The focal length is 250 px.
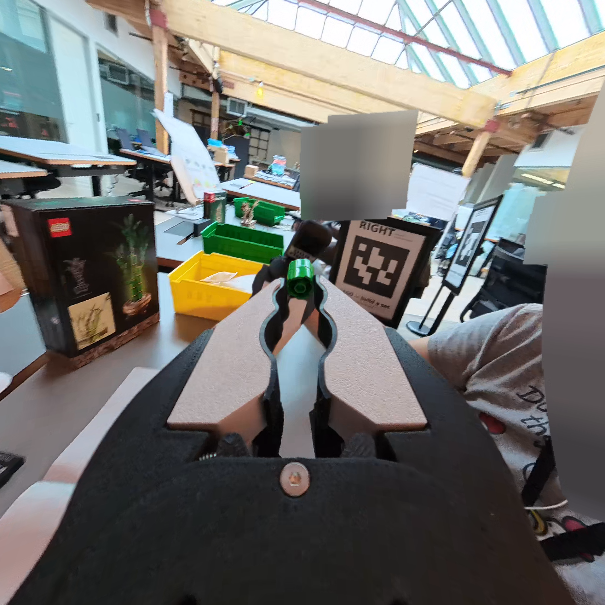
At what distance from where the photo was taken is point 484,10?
4689 mm

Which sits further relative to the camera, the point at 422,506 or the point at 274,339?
the point at 274,339

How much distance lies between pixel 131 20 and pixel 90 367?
7326 mm

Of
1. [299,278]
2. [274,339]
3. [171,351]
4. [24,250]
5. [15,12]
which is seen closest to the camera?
[274,339]

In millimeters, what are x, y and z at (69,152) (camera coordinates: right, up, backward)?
(-2055, 1321, -2242)

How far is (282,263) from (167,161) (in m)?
4.459

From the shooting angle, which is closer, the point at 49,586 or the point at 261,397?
the point at 49,586

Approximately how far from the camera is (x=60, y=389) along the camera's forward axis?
395 mm

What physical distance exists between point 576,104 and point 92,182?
25.094 ft

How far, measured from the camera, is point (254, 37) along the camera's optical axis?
4.706m

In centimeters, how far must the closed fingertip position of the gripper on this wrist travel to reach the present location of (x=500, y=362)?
38.9

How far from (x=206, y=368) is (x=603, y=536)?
396mm

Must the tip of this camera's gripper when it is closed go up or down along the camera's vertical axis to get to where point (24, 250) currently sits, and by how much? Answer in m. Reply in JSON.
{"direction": "up", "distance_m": 0.057}

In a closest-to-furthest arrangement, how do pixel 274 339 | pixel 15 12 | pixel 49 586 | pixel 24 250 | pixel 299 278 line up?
pixel 49 586 < pixel 274 339 < pixel 299 278 < pixel 24 250 < pixel 15 12

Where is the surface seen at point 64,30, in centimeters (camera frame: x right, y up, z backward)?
(-403.0, 461.3, -430.3)

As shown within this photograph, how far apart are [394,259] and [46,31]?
22.571 ft

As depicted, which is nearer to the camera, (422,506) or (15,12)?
(422,506)

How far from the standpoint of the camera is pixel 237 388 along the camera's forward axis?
7.3cm

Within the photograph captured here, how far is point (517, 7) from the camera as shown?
4382 mm

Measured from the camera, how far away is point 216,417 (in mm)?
65

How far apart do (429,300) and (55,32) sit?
285.36 inches

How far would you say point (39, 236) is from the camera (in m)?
0.328

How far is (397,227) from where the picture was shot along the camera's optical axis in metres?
0.658

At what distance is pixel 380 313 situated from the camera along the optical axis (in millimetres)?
774

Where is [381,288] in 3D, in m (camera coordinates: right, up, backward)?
(0.231, 0.041, -0.744)

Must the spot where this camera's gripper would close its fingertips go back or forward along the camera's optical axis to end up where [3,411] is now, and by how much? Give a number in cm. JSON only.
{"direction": "forward", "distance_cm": 19.7}

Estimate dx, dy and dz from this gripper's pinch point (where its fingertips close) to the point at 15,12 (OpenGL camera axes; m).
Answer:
(-4.082, 4.104, -3.455)
